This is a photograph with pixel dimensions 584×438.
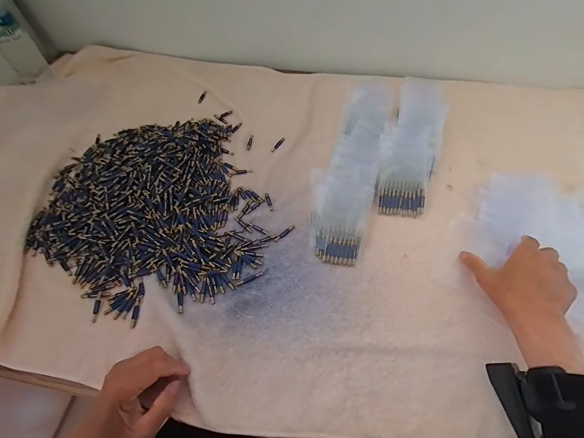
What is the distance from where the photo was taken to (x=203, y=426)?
33.0cm

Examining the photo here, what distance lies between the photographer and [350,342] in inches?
14.80

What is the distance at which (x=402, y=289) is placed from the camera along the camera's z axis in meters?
0.41

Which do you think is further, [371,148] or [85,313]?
[371,148]

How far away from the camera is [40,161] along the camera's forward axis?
0.71m

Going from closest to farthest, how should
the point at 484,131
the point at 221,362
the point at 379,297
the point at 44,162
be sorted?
1. the point at 221,362
2. the point at 379,297
3. the point at 484,131
4. the point at 44,162

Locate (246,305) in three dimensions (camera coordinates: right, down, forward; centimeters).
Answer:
(-6.2, 11.7, 40.3)

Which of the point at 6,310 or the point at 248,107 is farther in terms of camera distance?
the point at 248,107

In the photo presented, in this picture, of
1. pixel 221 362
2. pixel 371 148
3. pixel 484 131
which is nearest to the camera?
pixel 221 362

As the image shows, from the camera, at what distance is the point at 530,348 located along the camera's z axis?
29.6 cm

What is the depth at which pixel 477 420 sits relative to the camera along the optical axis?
329 millimetres

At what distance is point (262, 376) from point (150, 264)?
0.727 feet

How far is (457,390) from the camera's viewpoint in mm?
345

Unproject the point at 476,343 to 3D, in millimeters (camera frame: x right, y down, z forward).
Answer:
(231, 156, 370)

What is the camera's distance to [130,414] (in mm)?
302

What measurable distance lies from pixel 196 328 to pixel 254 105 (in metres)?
0.45

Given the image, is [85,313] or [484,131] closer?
[85,313]

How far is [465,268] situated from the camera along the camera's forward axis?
1.359 feet

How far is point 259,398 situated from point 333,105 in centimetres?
53.7

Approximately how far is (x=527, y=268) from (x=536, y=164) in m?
0.30

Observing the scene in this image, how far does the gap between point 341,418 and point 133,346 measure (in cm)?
26.8

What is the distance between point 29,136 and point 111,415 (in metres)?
0.64

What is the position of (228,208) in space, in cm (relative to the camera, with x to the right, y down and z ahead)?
(-10.4, -1.7, 48.6)
